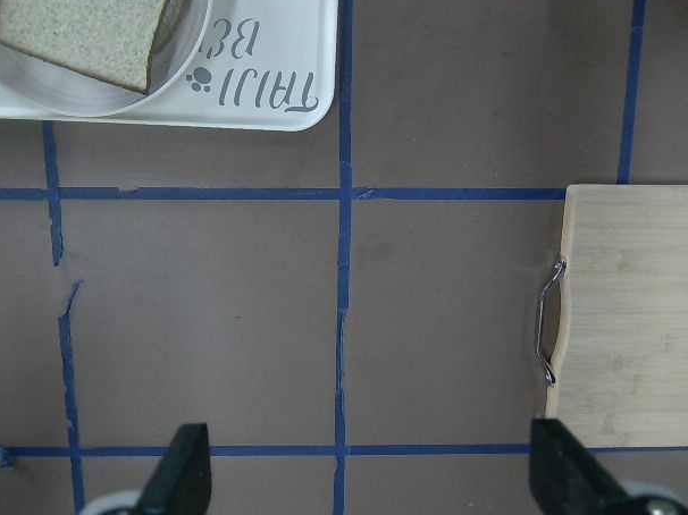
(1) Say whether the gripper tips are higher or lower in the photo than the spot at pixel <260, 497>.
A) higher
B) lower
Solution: A
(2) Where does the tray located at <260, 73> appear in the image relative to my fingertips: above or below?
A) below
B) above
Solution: B
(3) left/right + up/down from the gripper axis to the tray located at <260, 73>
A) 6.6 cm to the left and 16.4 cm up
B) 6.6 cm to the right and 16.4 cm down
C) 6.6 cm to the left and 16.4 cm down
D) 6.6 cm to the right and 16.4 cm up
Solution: A
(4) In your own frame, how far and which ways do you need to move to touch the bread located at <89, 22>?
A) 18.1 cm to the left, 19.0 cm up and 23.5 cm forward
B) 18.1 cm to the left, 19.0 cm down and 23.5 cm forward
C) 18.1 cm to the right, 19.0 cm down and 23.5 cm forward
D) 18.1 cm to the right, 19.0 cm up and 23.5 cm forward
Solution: A
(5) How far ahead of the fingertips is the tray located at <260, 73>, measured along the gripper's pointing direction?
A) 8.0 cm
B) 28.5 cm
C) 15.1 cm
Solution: B
